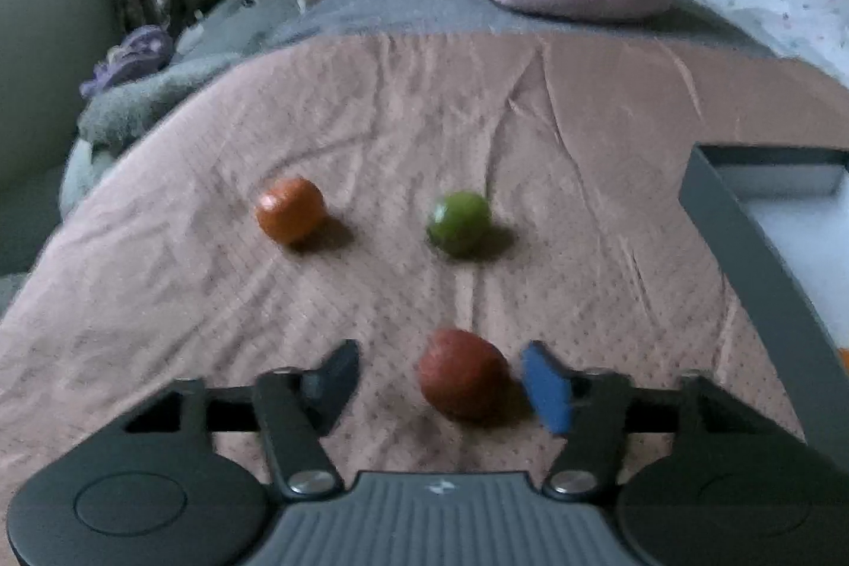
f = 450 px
The physical width of the green fruit @ <458, 223> comes out to 1.2in.
The width of the orange fruit @ <290, 217> is 1.5in.
Looking at the pink blanket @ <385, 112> and the green fruit @ <458, 223>, the camera sits closer to the green fruit.
The range from the camera to the orange fruit @ <290, 217> is 9.1in.
From where the picture was taken, the dark red fruit @ <461, 373> is about 6.2in away.
